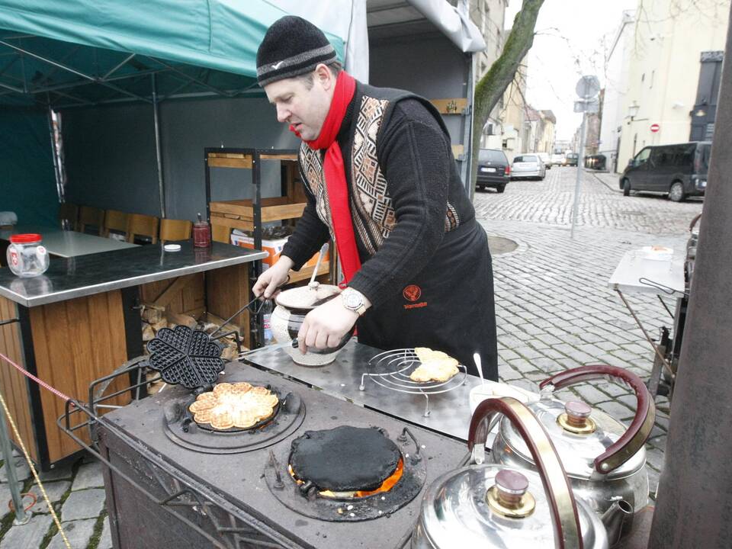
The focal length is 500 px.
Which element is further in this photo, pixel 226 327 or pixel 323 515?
pixel 226 327

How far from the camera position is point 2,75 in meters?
5.42

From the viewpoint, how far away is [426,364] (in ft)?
5.50

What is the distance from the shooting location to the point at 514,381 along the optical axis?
4.11 m

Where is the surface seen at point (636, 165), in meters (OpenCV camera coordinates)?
(10.04, -4.07, 18.54)

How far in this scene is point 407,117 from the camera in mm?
1631

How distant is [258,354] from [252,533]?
960 mm

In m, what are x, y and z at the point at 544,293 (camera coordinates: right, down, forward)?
(2.35, 0.25, 6.55)

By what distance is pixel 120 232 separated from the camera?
22.6ft

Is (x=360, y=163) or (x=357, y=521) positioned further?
(x=360, y=163)

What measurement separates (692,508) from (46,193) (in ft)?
30.5

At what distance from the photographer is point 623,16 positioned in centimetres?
3441

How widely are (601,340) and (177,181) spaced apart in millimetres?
5239

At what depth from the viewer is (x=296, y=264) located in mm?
2254

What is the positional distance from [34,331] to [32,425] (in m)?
0.55

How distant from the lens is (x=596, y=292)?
21.6 ft

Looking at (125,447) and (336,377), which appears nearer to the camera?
(125,447)

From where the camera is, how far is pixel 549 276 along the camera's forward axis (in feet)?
24.2

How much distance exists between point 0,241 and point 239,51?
15.6ft

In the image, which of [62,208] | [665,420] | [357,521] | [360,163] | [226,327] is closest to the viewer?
[357,521]

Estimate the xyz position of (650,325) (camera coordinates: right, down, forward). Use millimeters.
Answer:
(3040, 549, 5326)

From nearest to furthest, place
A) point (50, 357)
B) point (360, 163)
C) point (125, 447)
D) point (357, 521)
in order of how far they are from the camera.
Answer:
point (357, 521), point (125, 447), point (360, 163), point (50, 357)

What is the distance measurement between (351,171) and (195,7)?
1.80 m
